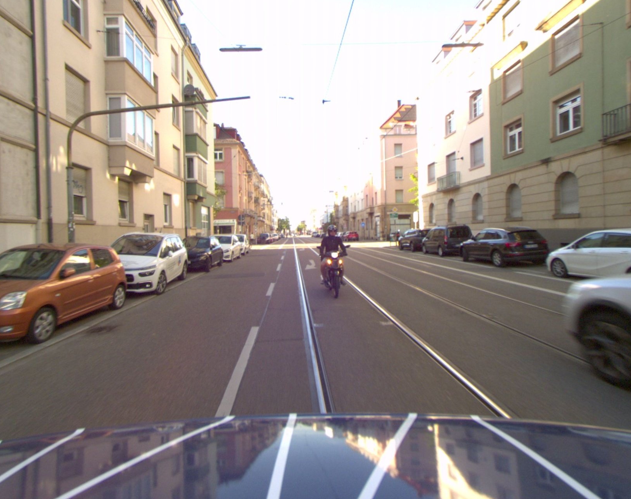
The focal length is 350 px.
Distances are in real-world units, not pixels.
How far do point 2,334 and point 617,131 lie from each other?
19236 mm

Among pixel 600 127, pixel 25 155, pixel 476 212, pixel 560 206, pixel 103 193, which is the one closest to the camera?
pixel 25 155

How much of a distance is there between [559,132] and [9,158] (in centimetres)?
2159

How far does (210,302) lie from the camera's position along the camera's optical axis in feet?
29.4

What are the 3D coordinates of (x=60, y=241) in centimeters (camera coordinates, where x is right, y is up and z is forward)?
(-824, 27, 1090)

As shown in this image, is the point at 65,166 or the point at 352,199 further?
the point at 352,199

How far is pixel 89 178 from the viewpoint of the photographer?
41.3 feet

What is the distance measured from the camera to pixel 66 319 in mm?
5837

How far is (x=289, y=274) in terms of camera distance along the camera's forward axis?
1400cm

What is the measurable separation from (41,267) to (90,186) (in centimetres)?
754

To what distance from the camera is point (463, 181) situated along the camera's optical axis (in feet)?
86.7

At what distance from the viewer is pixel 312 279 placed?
12827 millimetres

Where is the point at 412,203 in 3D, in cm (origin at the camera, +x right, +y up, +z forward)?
(1327, 647, 5036)

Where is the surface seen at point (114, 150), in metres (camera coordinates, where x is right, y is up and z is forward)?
(-8.24, 4.04, 13.76)

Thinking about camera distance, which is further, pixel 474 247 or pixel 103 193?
pixel 474 247

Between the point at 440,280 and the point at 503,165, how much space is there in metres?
12.9

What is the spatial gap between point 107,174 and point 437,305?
43.4ft

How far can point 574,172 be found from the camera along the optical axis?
16231 mm

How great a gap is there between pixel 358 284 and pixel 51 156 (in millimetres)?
10472

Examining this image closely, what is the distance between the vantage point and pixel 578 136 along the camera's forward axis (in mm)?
15944

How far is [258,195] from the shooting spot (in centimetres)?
7284

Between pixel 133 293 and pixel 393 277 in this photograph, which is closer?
pixel 133 293

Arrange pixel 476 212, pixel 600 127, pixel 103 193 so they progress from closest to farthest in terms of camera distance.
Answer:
pixel 103 193 < pixel 600 127 < pixel 476 212
